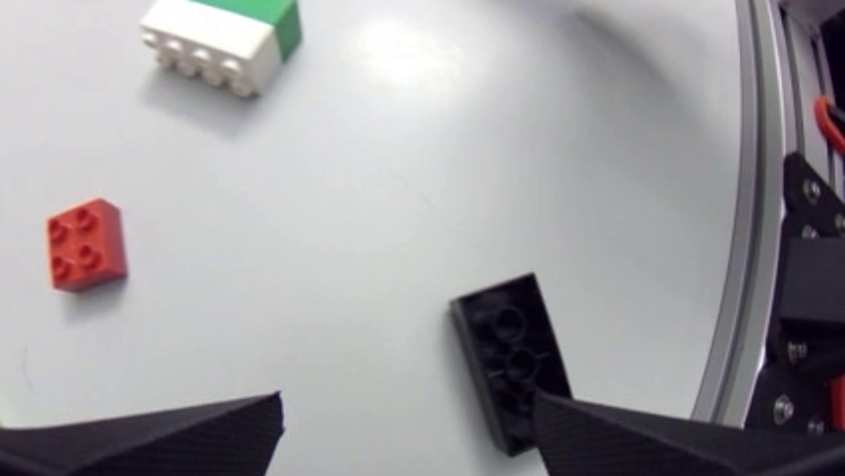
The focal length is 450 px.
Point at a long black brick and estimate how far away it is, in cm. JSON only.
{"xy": [510, 357], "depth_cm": 16.4}
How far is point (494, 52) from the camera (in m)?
0.198
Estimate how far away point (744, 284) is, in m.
0.184
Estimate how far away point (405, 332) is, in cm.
17.9
